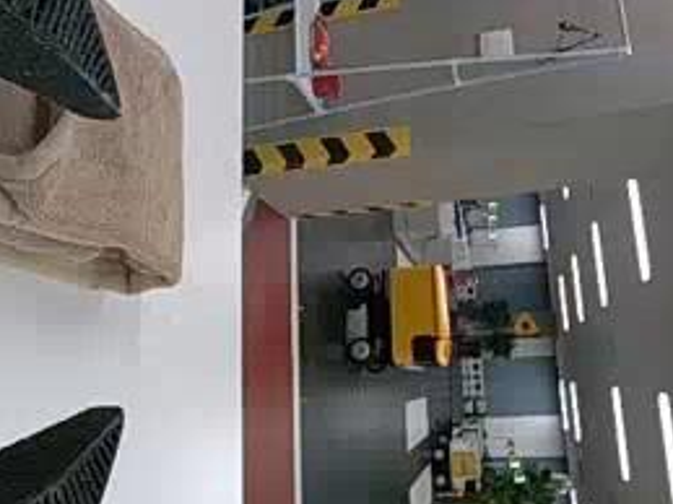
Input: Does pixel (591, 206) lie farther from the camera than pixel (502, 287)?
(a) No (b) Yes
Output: (a)
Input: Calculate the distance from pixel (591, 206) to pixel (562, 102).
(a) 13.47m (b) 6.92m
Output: (b)
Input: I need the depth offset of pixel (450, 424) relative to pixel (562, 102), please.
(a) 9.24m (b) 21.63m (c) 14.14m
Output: (a)
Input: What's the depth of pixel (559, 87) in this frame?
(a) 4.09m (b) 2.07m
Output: (b)
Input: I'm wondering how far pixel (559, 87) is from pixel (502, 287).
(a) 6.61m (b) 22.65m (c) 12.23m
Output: (c)
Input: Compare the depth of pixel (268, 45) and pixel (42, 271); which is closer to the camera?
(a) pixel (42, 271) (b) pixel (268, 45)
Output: (a)
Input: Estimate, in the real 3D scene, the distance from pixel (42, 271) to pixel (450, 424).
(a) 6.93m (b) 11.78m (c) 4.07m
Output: (b)
